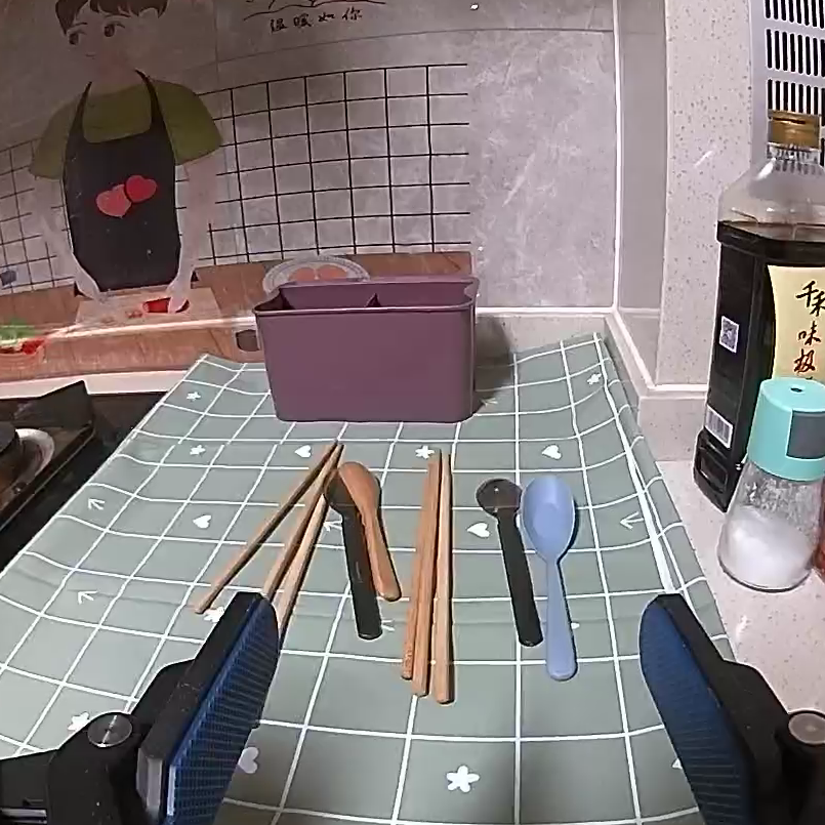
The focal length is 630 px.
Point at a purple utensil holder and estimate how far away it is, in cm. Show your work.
Position in the image: (384, 347)
Edge pixels: (262, 349), (475, 349)
Apparent size = 475 - 262 = 213 px
Real size ≈ 18.4 cm
Depth = focal length × real size / apparent size = 630 × 18.4 / 213 = 54.4 cm
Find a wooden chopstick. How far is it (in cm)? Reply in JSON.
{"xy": [333, 449], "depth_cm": 50.2}
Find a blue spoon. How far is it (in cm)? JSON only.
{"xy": [549, 505], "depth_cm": 39.9}
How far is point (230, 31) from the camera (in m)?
0.517
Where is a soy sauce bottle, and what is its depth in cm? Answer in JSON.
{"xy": [788, 228], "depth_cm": 31.9}
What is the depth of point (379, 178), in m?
0.591
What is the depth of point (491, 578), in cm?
36.4
